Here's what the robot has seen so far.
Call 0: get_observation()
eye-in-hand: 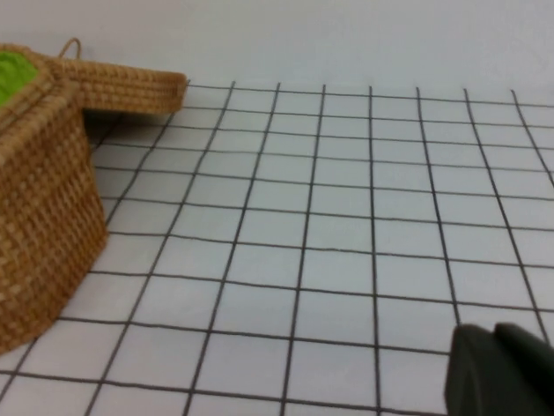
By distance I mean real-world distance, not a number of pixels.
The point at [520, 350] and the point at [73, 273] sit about 0.330m from each other.
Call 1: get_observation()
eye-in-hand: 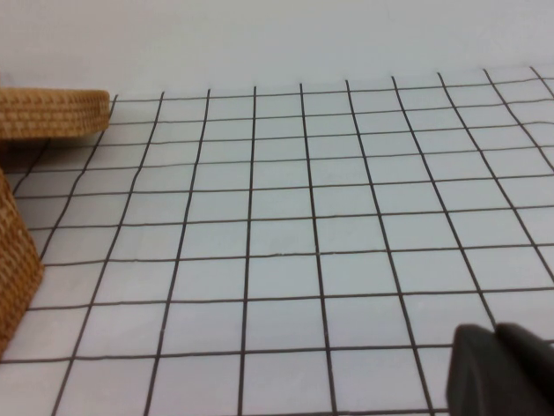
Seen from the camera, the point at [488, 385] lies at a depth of 0.090m.
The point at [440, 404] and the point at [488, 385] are 0.227m apart.
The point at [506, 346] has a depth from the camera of 0.103m.
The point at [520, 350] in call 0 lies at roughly 0.101m from the camera.
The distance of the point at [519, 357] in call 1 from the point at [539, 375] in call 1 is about 0.006m.
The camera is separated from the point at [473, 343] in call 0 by 0.104m.
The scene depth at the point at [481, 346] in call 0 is 0.103m.
